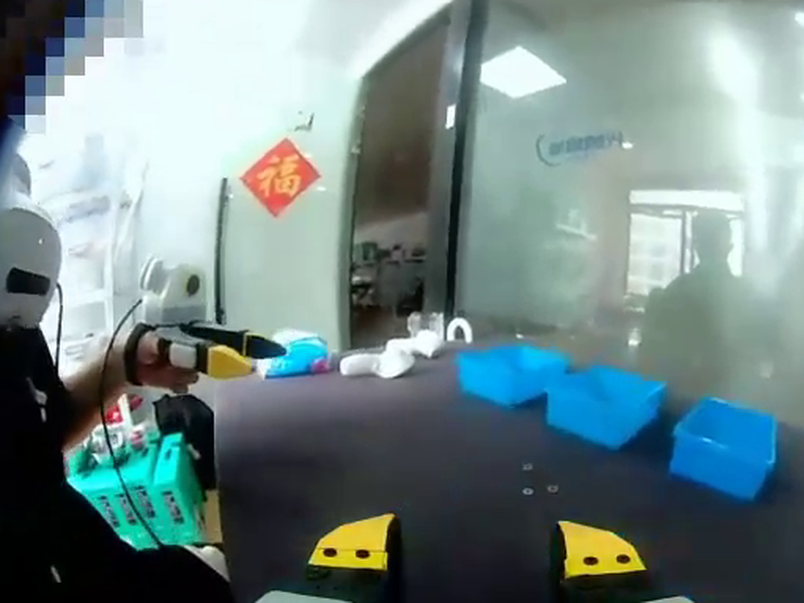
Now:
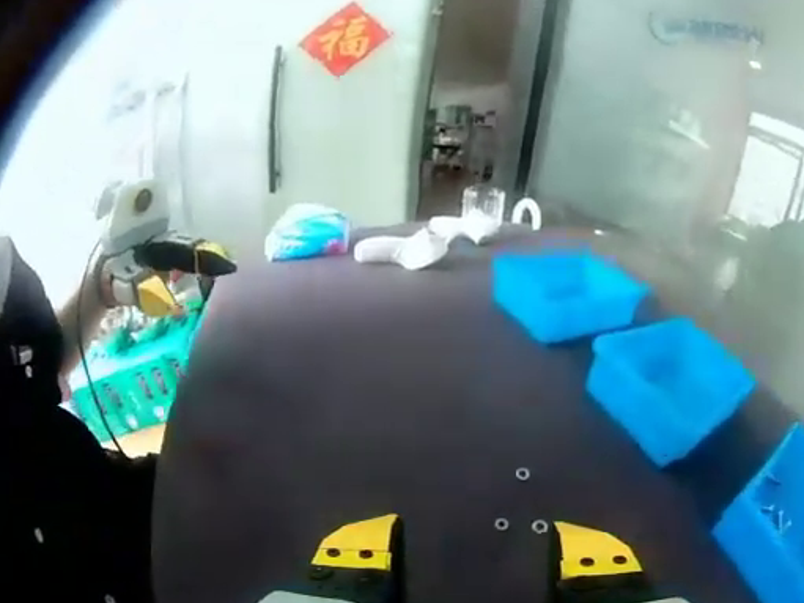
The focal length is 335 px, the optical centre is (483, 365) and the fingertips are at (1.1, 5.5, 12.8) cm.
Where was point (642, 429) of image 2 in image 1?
[595, 430]
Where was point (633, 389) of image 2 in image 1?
[579, 408]
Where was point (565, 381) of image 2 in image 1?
[533, 422]
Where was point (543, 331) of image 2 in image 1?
[508, 396]
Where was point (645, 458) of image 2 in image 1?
[604, 449]
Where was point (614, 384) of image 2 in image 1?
[565, 409]
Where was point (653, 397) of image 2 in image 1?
[595, 403]
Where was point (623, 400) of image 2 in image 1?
[575, 416]
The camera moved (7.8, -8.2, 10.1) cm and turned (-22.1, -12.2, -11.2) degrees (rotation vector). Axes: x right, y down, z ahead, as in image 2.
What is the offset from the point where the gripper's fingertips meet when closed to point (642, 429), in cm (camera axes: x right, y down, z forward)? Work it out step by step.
Match in image 1: (595, 430)
Lens distortion: significant, but it mostly cancels in the depth
Corrected for the turn = (595, 430) rotated by (22.1, 12.2, 11.2) degrees = (676, 329)
Parallax in y = 329 − 429 = -100 px
Pixels from centre = 329 − 365 = -36 px
Depth = (focal length × move down − pixels from centre × move ahead) / parallax = (335 × (-8.2) − (-36) × 10.1) / (-100) = (-2747 − (-363.6)) / (-100) = -2383.4 / (-100) = 23.8 cm
Right of the camera ≈ 12.4 cm
Down from the camera ≈ 5.0 cm
From the fingertips = (right, down, depth) − fingertips = (12.4, 5.0, 23.8) − (1.1, 5.5, 12.8) = (11.3, -0.5, 11.0) cm
Would closing now pinch that exact spot? no
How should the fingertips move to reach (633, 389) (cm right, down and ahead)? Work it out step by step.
Match in image 1: (579, 408)
Lens distortion: small
Corrected for the turn = (579, 408) rotated by (22.1, 12.2, 11.2) degrees = (667, 303)
Parallax in y = 303 − 389 = -86 px
Pixels from centre = 303 − 365 = -62 px
Depth = (focal length × move down − pixels from centre × move ahead) / parallax = (335 × (-8.2) − (-62) × 10.1) / (-86) = (-2747 − (-626.2)) / (-86) = -2120.8 / (-86) = 24.7 cm
Right of the camera ≈ 11.9 cm
Down from the camera ≈ 1.9 cm
From the fingertips = (right, down, depth) − fingertips = (11.9, 1.9, 24.7) − (1.1, 5.5, 12.8) = (10.8, -3.6, 11.9) cm
Would closing now pinch that exact spot? no
